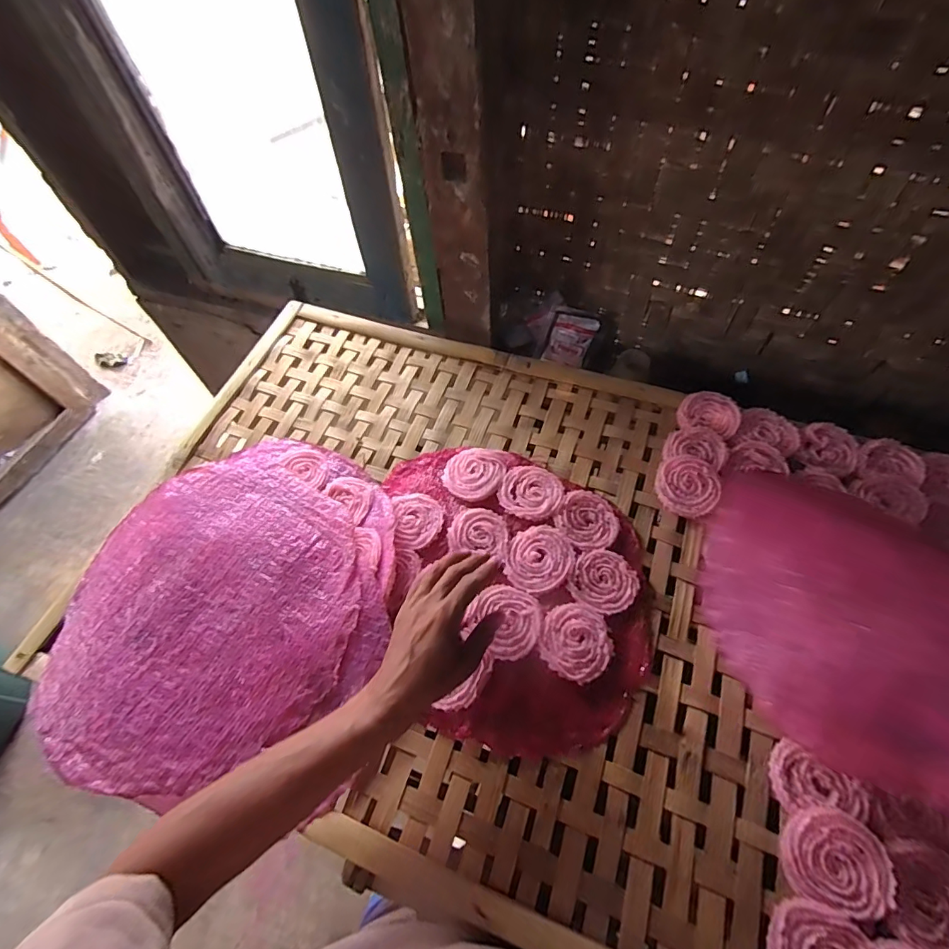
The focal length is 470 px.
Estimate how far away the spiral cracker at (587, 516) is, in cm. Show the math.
Opposite edges: (553, 520), (619, 520)
True size ≈ 7.9 cm
Size in the image = 619 - 553 = 66 px
Distance from the camera = focal length × true size / size in the image = 470 × 7.9 / 66 = 56.3 cm
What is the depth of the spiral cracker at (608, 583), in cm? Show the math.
Opposite edges: (574, 565), (636, 597)
True size ≈ 7.9 cm
Size in the image = √((636 - 574)² + (597 - 565)²) = 70 px
Distance from the camera = focal length × true size / size in the image = 470 × 7.9 / 70 = 53.0 cm
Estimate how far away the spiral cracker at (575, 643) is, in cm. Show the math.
Opposite edges: (578, 603), (578, 684)
True size ≈ 8.7 cm
Size in the image = 684 - 603 = 81 px
Distance from the camera = focal length × true size / size in the image = 470 × 8.7 / 81 = 50.5 cm
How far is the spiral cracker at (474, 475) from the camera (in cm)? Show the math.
Opposite edges: (442, 472), (506, 472)
True size ≈ 8.1 cm
Size in the image = 506 - 442 = 64 px
Distance from the camera = focal length × true size / size in the image = 470 × 8.1 / 64 = 59.5 cm
